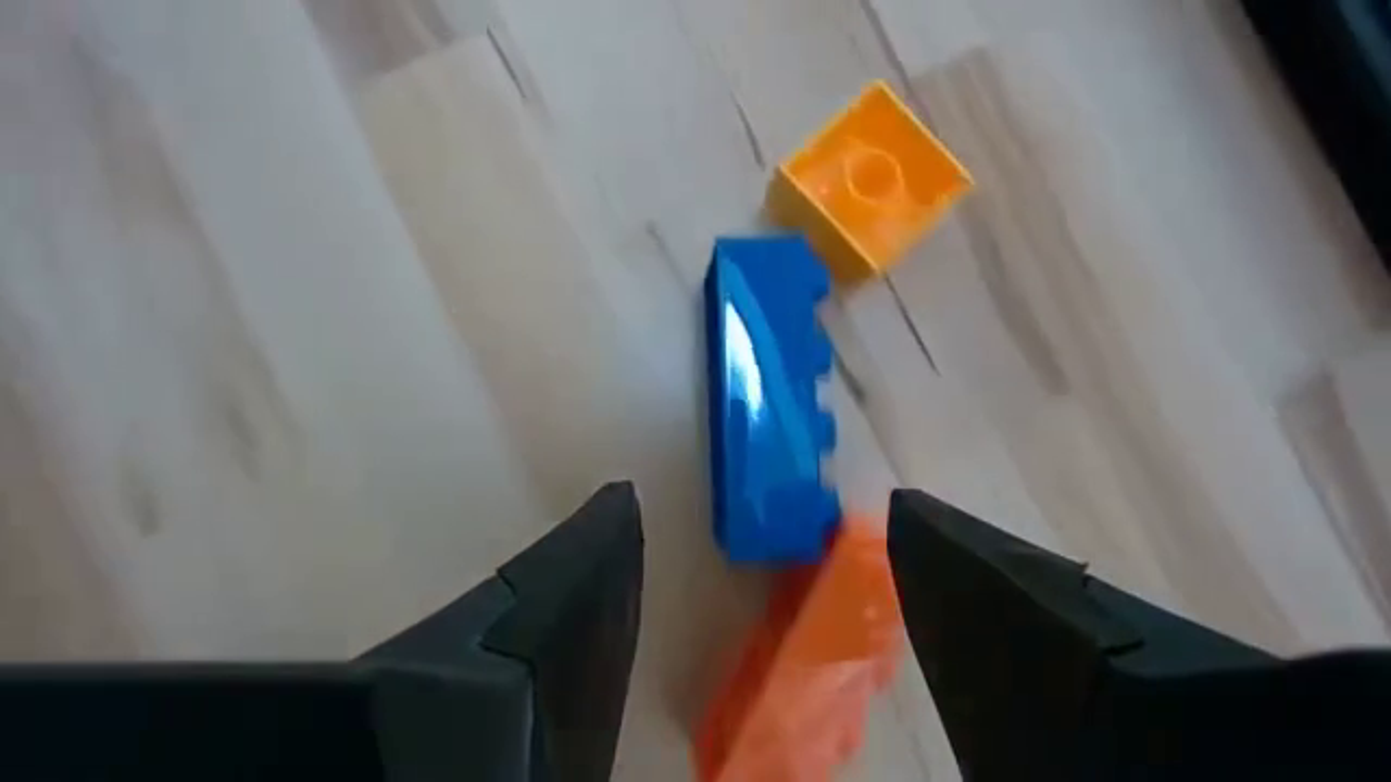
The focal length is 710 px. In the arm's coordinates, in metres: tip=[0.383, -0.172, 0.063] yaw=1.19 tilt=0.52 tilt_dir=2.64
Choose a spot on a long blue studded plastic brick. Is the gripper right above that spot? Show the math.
Long blue studded plastic brick: at (770, 413)
Going straight down, the gripper lands at: (748, 512)
Error right in the picture ≈ 0.005 m
Error up in the picture ≈ 0.019 m
Picture right, in the arm's axes = (cos(yaw), sin(yaw)) = (cos(1.19), sin(1.19)) = (0.372, 0.928)
Picture up, in the arm's axes = (-sin(yaw), cos(yaw)) = (-0.928, 0.372)
Move = error right · picture right + error up · picture up = 0.005 · (0.372, 0.928) + 0.019 · (-0.928, 0.372) = (-0.016, 0.012) m
New position = tip + move = (0.383, -0.172) + (-0.016, 0.012) = (0.367, -0.160) m
Length of the move = √((-0.016)² + 0.012²) = 0.02000 m
Lined up (within 0.02 m)? 0.02000 ≥ 0.02, so no
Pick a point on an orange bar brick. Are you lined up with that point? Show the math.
Orange bar brick: at (809, 648)
Going straight down, the gripper lands at: (748, 512)
Error right in the picture ≈ 0.013 m
Error up in the picture ≈ -0.026 m
Picture right, in the arm's axes = (cos(yaw), sin(yaw)) = (cos(1.19), sin(1.19)) = (0.372, 0.928)
Picture up, in the arm's axes = (-sin(yaw), cos(yaw)) = (-0.928, 0.372)
Move = error right · picture right + error up · picture up = 0.013 · (0.372, 0.928) + (-0.026) · (-0.928, 0.372) = (0.029, 0.002) m
New position = tip + move = (0.383, -0.172) + (0.029, 0.002) = (0.412, -0.170) m
Length of the move = √(0.029² + 0.002²) = 0.029 m
Lined up (within 0.02 m)? 0.029 ≥ 0.02, so no
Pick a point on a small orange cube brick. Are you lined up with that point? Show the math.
Small orange cube brick: at (872, 177)
Going straight down, the gripper lands at: (748, 512)
Error right in the picture ≈ 0.030 m
Error up in the picture ≈ 0.076 m
Picture right, in the arm's axes = (cos(yaw), sin(yaw)) = (cos(1.19), sin(1.19)) = (0.372, 0.928)
Picture up, in the arm's axes = (-sin(yaw), cos(yaw)) = (-0.928, 0.372)
Move = error right · picture right + error up · picture up = 0.030 · (0.372, 0.928) + 0.076 · (-0.928, 0.372) = (-0.059, 0.056) m
New position = tip + move = (0.383, -0.172) + (-0.059, 0.056) = (0.324, -0.116) m
Length of the move = √((-0.059)² + 0.056²) = 0.081 m
Lined up (within 0.02 m)? 0.081 ≥ 0.02, so no
